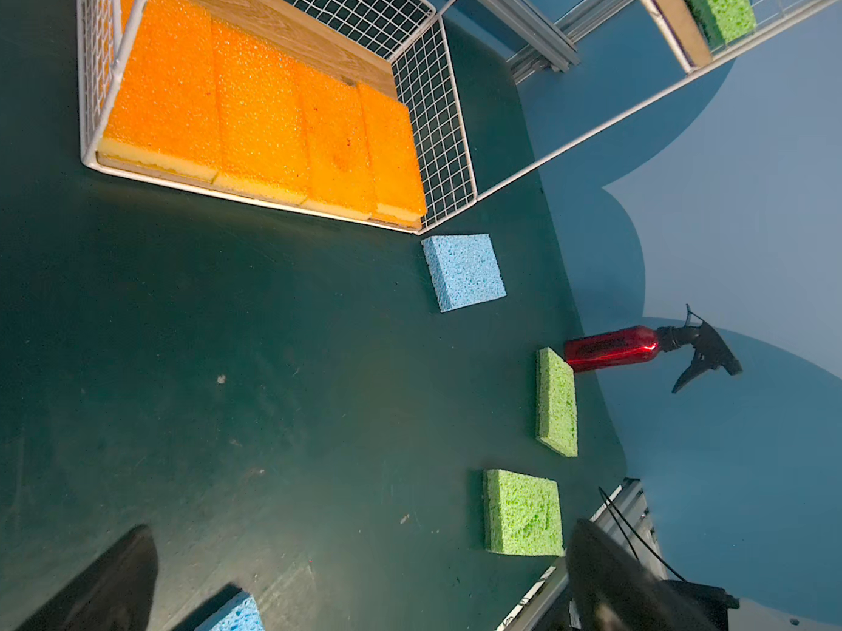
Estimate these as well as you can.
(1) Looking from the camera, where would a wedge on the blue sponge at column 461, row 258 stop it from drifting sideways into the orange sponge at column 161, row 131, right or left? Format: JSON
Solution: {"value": "left"}
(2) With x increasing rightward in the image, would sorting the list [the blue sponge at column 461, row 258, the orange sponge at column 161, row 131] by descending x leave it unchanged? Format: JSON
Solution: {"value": "yes"}
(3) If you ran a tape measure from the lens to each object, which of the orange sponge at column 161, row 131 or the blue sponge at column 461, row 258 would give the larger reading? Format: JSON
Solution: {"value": "the blue sponge"}
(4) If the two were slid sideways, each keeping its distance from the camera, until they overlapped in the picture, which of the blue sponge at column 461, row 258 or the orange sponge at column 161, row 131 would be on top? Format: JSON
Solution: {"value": "the orange sponge"}
